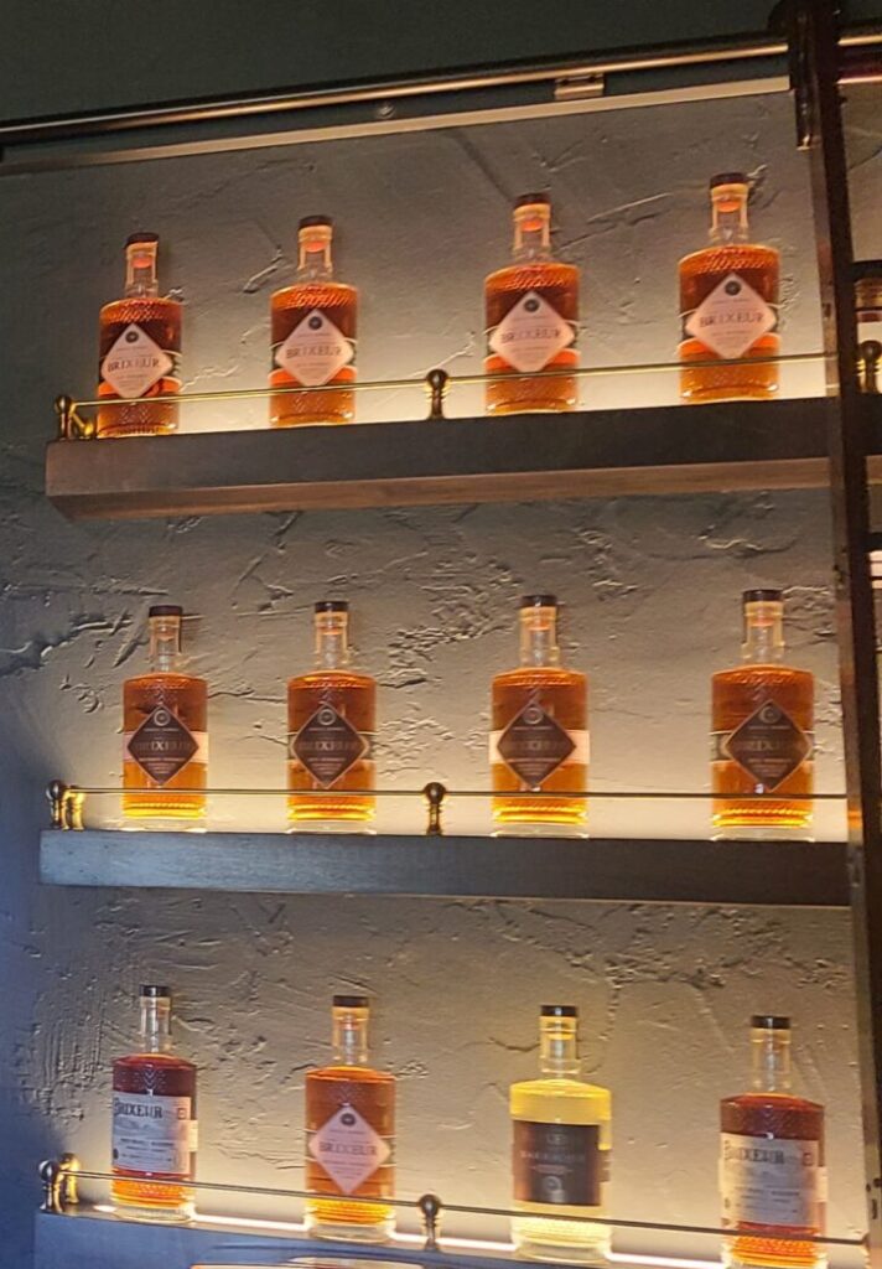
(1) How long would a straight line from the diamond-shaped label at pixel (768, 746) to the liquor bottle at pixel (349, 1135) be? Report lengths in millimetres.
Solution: 544
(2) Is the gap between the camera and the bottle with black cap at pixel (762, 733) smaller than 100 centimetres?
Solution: nope
